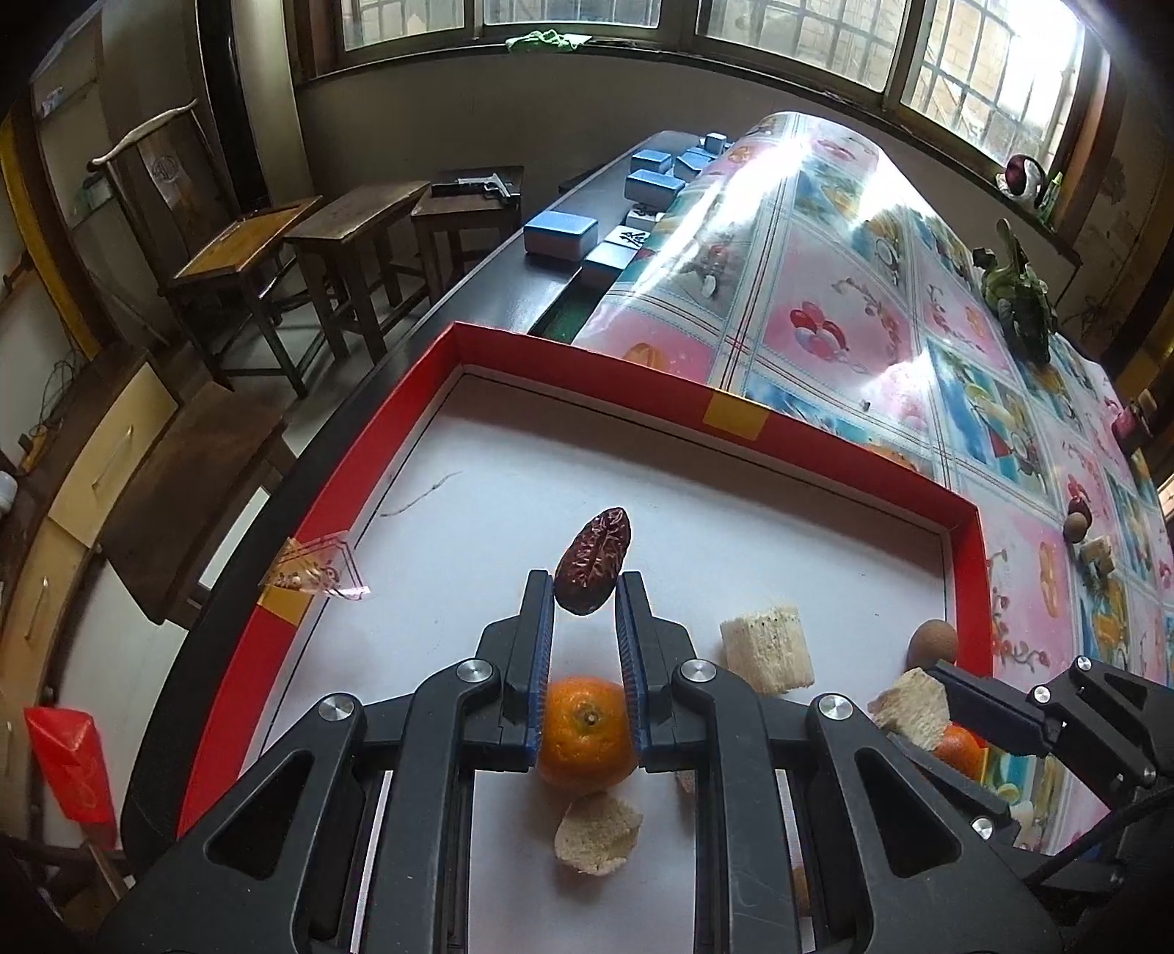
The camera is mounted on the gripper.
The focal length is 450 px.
(1) how long is the wrinkled dark red date
(Unit: inches)
Solution: 1.3 inches
(2) To grasp the wrinkled dark red date, what opening width is needed, in inches?
Solution: 0.6 inches
(3) How far is the wrinkled dark red date from me, looking through this camera, in inches?
Solution: 4.7 inches
(4) I want to know how far the red-rimmed tray at column 734, row 418 is from the pale sugarcane chunk at column 599, row 834. (Unit: inches)
Solution: 6.1 inches
(5) Let me know the depth of the glossy fruit-print cloth. (Unit: inches)
Solution: 10.4 inches
